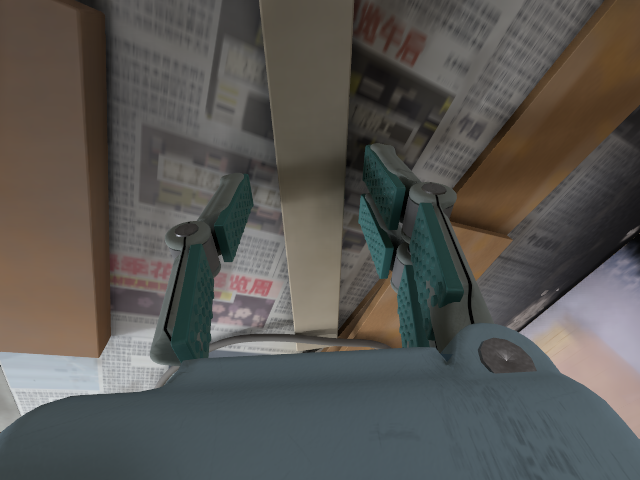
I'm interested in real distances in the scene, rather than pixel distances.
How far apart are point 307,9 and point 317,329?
194 millimetres

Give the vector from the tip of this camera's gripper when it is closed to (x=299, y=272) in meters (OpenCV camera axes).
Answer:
(-0.007, 0.038, 0.047)

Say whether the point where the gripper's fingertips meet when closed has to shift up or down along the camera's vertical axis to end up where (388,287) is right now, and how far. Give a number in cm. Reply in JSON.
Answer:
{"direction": "down", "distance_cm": 5.1}

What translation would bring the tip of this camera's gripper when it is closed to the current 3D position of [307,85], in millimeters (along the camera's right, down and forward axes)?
(1, -48, -15)

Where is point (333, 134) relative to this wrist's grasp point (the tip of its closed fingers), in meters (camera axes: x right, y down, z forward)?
(0.012, -0.032, -0.002)

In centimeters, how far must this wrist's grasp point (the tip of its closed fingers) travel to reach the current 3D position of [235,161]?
4.6

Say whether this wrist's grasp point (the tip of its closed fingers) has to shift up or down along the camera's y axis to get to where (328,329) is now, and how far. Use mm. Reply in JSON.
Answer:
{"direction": "down", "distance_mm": 89}

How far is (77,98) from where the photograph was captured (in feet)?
0.328

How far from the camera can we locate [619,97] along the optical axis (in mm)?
145

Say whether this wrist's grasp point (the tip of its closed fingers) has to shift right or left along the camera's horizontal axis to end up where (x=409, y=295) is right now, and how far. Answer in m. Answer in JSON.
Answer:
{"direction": "right", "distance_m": 0.035}

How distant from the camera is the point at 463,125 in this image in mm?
147

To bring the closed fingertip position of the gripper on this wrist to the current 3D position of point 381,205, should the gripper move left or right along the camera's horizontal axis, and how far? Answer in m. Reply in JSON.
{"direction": "right", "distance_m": 0.031}

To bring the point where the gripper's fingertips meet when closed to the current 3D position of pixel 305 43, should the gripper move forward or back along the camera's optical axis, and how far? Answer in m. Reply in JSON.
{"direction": "back", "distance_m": 0.024}

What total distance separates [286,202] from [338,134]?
43 mm

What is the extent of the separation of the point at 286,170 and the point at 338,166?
0.086ft

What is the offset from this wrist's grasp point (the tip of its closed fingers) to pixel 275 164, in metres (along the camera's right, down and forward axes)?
(-0.018, -0.023, 0.015)

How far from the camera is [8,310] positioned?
0.151 meters

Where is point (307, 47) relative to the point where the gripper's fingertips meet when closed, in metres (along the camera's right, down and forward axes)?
(0.001, -0.058, -0.023)

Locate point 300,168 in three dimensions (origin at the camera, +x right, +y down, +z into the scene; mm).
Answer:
(-10, -36, 135)

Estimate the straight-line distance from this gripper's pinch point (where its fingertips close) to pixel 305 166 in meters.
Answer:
0.020
